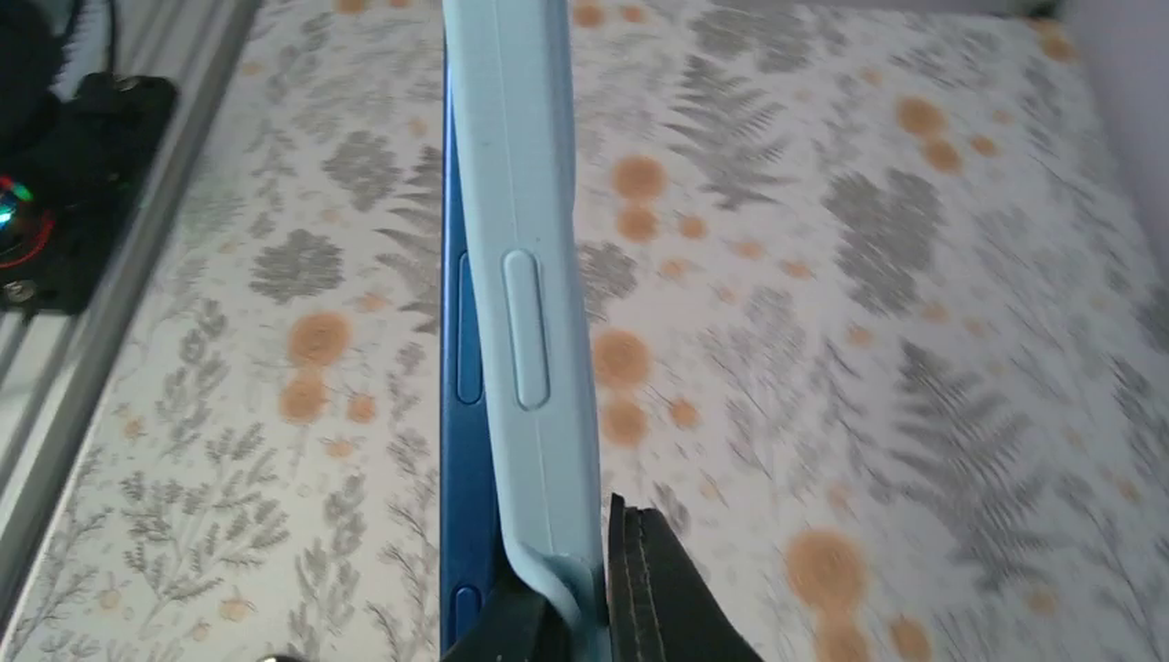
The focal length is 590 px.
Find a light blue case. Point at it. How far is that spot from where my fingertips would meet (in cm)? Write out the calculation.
Where the fingertips would meet: at (599, 547), depth ≈ 9.5 cm
Light blue case: at (505, 33), depth ≈ 6.1 cm
Forward = object depth − fingertip depth = 6.1 − 9.5 = -3.4 cm
Right of the fingertips ≈ -1.0 cm
Down from the fingertips ≈ -6.5 cm
Straight-line distance = √(forward² + right² + down²) = √((-3.4)² + (-1.0)² + (-6.5)²) = 7.4 cm
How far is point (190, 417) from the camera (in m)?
0.363
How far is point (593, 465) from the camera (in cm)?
6.9
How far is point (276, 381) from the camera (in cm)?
37.4
